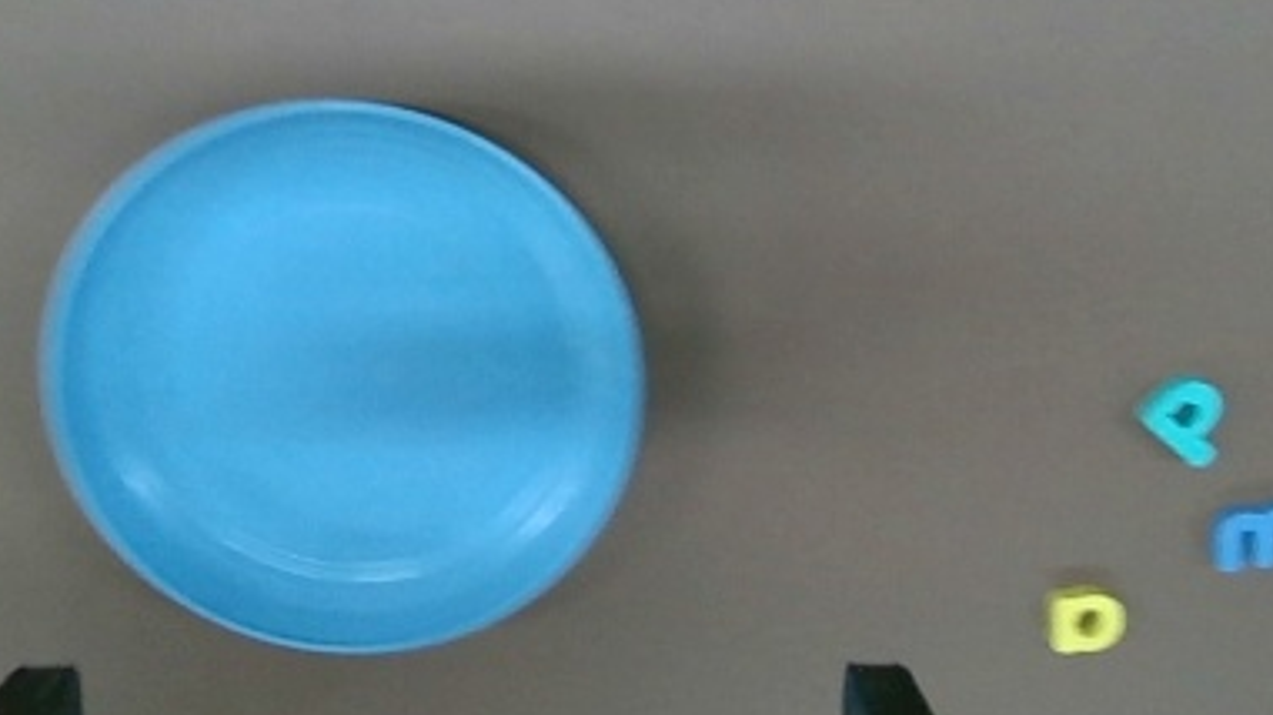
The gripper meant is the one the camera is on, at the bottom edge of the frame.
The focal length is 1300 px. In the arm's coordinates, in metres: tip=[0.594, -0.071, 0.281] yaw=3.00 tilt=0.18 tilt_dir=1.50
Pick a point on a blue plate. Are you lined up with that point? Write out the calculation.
Blue plate: at (342, 349)
Going straight down, the gripper lands at: (504, 176)
Error right in the image ≈ -0.059 m
Error up in the image ≈ -0.063 m
Image right, in the arm's axes = (cos(yaw), sin(yaw)) = (cos(3.00), sin(3.00)) = (-0.990, 0.141)
Image up, in the arm's axes = (-sin(yaw), cos(yaw)) = (-0.141, -0.990)
Move = error right × image right + error up × image up = -0.059 × (-0.990, 0.141) + (-0.063) × (-0.141, -0.990) = (0.067, 0.054) m
Target = tip + move = (0.594, -0.071) + (0.067, 0.054) = (0.661, -0.017) m
Length of the move = √(0.067² + 0.054²) = 0.086 m
Lined up (within 0.02 m)? 0.086 ≥ 0.02, so no
